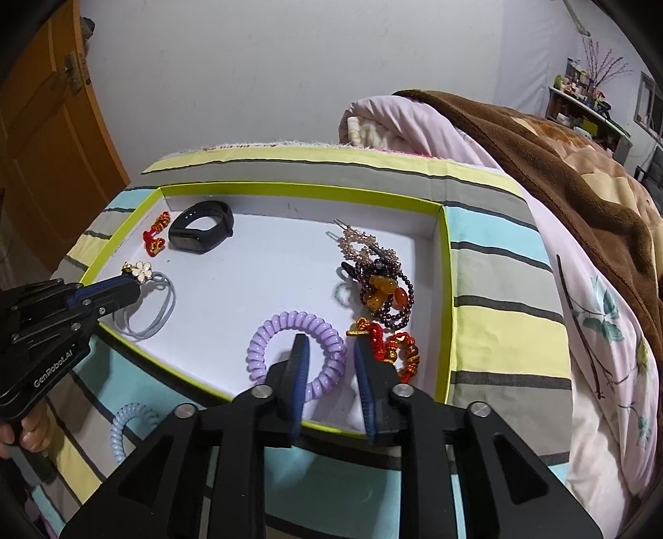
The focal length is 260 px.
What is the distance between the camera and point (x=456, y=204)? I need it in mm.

around 211 millimetres

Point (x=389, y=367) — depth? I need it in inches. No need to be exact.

around 4 inches

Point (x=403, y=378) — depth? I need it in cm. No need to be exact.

around 12 centimetres

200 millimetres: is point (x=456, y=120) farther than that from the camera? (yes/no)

yes

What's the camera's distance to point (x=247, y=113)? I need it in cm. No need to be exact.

around 96 centimetres

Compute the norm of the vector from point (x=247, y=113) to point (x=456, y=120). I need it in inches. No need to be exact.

around 38 inches

